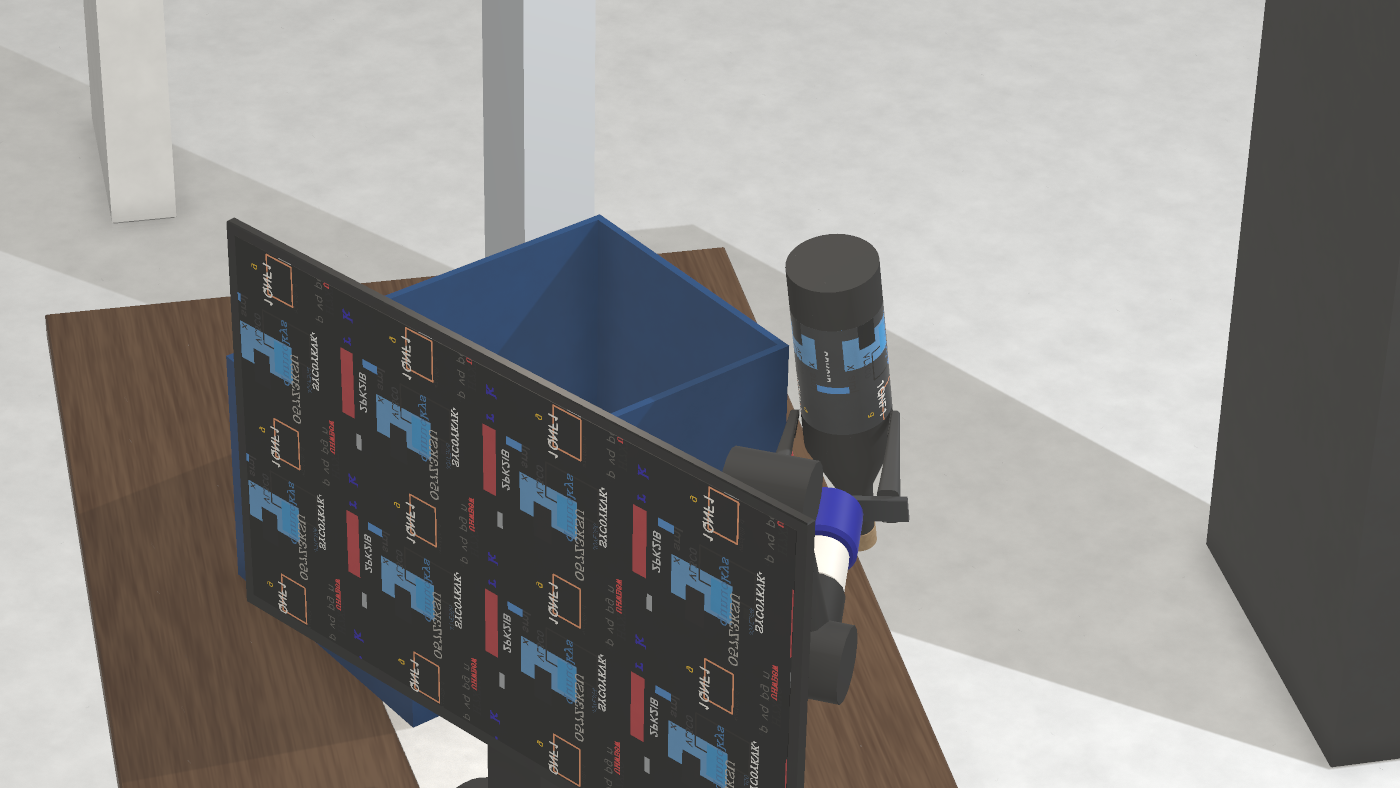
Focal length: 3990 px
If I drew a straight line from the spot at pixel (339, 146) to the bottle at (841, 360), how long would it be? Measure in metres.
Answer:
about 2.58 metres
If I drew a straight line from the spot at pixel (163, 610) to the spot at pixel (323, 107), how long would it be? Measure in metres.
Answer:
about 2.54 metres
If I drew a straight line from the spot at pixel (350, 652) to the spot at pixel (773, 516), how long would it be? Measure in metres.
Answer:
about 0.53 metres
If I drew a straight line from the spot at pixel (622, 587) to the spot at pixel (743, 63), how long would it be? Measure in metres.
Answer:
about 3.22 metres
